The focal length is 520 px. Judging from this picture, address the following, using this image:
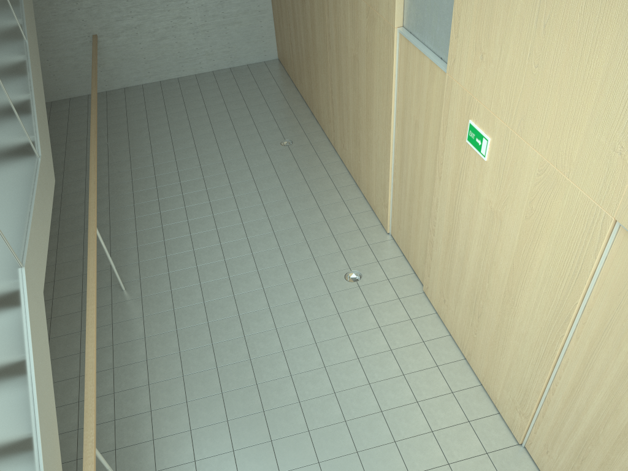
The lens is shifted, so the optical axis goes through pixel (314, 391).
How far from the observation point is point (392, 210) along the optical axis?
18.8ft

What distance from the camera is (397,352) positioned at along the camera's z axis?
485cm

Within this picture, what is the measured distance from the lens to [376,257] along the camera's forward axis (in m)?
5.76

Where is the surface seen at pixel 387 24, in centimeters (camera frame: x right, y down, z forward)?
(64, -320, 455)

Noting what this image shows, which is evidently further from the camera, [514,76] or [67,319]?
[67,319]

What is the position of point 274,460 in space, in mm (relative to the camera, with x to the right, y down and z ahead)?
(-321, 558, 4224)

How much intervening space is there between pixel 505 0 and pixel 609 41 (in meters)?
0.93

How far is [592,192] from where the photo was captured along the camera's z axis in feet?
8.68

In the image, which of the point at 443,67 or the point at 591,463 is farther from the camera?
the point at 443,67

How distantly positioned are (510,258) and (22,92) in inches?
164

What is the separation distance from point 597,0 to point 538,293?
1.52 metres

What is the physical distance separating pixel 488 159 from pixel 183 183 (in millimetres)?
4808

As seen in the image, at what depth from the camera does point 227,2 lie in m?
8.83

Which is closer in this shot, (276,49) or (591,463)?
(591,463)

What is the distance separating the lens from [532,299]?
11.2 feet

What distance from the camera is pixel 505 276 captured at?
368 centimetres

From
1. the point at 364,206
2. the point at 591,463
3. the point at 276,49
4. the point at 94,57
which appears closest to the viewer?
the point at 591,463

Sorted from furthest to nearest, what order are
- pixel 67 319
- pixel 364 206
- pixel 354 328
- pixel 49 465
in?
pixel 364 206, pixel 67 319, pixel 354 328, pixel 49 465

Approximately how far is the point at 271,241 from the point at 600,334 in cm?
408

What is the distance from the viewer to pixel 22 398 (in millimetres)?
2889

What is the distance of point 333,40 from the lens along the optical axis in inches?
243

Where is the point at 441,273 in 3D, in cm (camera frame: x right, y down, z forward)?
(117, -108, 477)

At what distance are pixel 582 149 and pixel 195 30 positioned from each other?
880 cm
